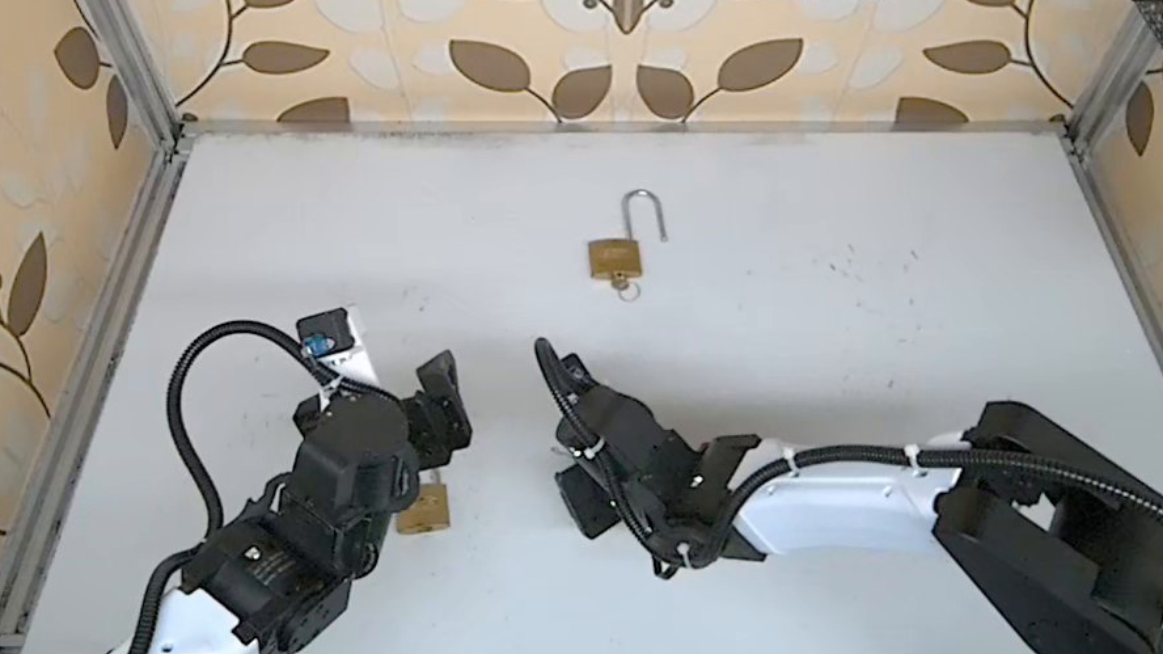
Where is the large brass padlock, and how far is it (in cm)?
(609, 254), 108.4 cm
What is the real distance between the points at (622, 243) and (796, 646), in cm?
45.6
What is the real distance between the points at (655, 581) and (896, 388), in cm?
36.7
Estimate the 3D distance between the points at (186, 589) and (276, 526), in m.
0.07
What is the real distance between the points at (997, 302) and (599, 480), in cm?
59.2
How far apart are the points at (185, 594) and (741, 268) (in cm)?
69.5
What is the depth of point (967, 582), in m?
0.50
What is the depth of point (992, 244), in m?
1.11
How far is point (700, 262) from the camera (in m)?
1.09
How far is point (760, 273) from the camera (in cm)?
108.6
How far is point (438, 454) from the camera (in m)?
0.72
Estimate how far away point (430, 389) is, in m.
0.73
